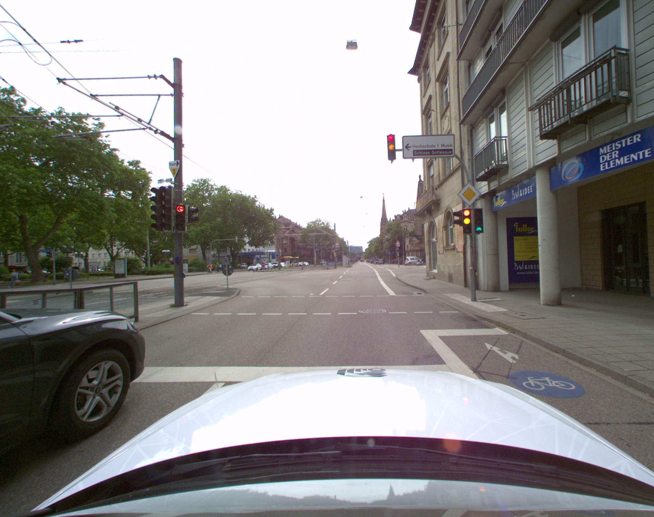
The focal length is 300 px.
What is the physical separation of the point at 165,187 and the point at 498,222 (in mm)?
12114

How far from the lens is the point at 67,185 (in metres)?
31.5

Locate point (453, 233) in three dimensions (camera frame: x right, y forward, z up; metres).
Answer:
(6.45, 14.61, 1.24)

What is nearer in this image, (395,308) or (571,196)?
(395,308)

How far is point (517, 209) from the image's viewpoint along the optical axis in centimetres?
1144

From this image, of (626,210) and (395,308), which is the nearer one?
(395,308)

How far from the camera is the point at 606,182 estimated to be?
31.9 feet

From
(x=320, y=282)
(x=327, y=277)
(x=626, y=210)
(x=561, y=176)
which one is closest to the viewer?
(x=561, y=176)

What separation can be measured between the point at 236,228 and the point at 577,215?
67275mm

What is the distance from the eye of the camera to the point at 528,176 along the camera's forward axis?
369 inches

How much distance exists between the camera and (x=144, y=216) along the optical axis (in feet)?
136

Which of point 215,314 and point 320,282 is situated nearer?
point 215,314

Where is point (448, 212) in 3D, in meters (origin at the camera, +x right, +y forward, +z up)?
(6.68, 15.73, 2.45)

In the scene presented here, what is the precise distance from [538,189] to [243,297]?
1097 centimetres

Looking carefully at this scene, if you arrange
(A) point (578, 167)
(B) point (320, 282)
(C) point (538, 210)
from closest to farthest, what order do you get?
(A) point (578, 167) < (C) point (538, 210) < (B) point (320, 282)

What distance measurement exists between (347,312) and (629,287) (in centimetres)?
999

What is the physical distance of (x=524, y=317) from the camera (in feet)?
20.6

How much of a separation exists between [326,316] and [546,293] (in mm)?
6192

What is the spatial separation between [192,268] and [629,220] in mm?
58213

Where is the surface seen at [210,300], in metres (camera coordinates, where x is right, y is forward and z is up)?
(-4.28, 11.62, -1.53)

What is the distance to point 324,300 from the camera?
11.1 metres

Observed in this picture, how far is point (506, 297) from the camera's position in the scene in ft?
31.9

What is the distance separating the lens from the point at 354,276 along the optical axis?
86.8 feet
